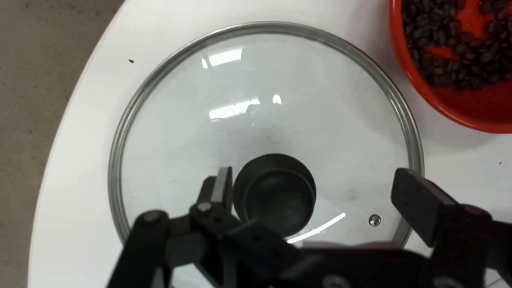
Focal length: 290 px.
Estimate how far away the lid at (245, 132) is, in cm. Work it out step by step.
Actual size ≈ 23.6 cm
Endpoints: (117, 130), (418, 135)
Apparent size = √((418 - 117)² + (135 - 130)²) = 301 px
Depth = focal length · actual size / apparent size = 290 · 23.6 / 301 = 22.7 cm
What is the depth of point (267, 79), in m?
0.226
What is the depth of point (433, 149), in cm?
24.4
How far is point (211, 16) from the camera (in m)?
0.218
